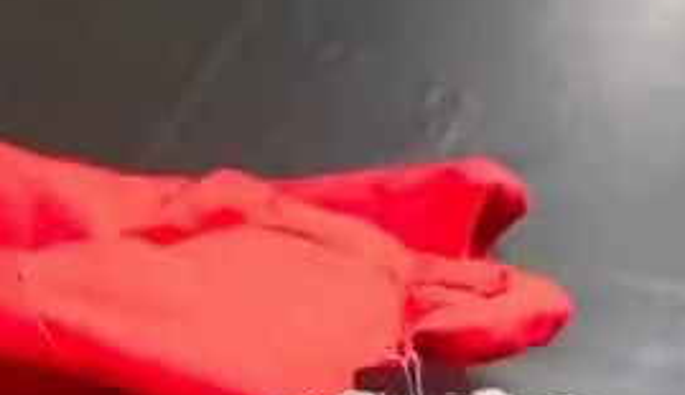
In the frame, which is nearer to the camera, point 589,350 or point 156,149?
point 589,350

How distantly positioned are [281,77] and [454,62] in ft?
0.283

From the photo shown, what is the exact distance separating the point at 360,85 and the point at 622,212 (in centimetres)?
13.7

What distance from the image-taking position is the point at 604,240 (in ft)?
1.065

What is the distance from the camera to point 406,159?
0.360 meters

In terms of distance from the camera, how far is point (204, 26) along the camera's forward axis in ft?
1.443

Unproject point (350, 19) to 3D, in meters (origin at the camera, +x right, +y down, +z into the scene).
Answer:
(0.004, -0.095, 0.447)

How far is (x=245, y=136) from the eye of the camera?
14.63 inches

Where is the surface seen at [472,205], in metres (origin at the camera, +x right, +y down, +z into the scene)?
(0.046, 0.002, 0.293)

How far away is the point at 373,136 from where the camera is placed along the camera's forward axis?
37.2 cm

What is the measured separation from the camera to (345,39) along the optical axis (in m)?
0.432

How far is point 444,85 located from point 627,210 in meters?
0.109

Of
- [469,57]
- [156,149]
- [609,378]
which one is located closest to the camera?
[609,378]

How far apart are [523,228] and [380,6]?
17.9cm

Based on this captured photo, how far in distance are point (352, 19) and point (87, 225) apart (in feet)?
0.698

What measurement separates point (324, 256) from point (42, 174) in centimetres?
10.7

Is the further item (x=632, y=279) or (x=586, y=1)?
(x=586, y=1)

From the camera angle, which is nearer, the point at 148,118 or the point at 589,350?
the point at 589,350

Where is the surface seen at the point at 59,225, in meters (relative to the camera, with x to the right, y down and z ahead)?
(-0.095, 0.009, 0.287)

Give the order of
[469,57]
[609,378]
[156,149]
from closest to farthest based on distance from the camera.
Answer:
1. [609,378]
2. [156,149]
3. [469,57]

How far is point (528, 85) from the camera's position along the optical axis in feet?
1.315

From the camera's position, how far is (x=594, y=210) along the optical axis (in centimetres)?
33.7

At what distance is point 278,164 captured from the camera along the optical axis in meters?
0.359
